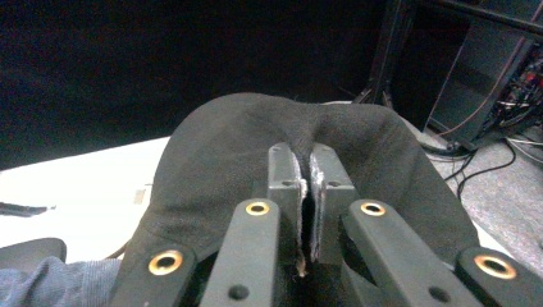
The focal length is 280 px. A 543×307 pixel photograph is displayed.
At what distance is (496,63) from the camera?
1.19m

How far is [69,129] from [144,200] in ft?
2.71

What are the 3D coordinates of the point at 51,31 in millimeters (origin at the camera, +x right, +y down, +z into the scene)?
(-720, -401, 908)

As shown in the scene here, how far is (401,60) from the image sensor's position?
1.44 m

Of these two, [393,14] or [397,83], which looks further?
[397,83]

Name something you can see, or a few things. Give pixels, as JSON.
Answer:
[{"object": "black cap", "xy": [229, 147]}]

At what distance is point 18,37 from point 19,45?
0.03 metres

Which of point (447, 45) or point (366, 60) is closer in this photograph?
point (447, 45)

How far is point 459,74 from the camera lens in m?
1.35

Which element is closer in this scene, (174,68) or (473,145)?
(174,68)

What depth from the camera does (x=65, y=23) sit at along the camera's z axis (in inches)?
35.73

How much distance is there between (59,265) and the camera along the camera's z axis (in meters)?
0.39

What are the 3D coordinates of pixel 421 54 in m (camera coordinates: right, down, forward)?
(0.728, -0.477, 1.335)

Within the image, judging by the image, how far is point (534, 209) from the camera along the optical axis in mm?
1287

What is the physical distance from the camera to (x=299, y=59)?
1.33 metres

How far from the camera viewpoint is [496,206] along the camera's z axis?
1.30 m

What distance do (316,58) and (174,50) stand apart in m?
0.66

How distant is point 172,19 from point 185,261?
3.739 ft
